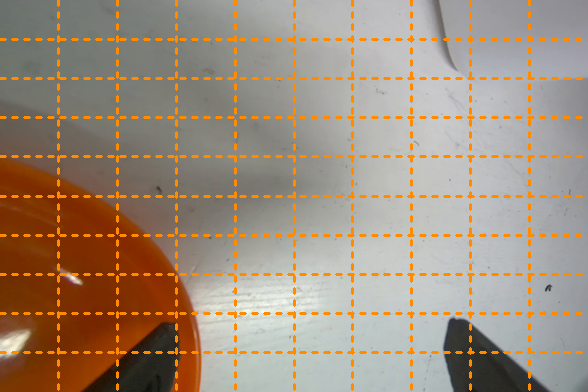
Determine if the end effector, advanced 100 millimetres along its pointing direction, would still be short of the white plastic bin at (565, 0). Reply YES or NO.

NO

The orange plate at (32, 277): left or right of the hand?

Left, judging by the image.

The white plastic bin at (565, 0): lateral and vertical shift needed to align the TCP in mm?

Adjust 98 millimetres to the right and 98 millimetres up.

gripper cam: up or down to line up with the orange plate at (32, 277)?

Looks like up.

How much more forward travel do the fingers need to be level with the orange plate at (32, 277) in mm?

5 millimetres from the fingertips.

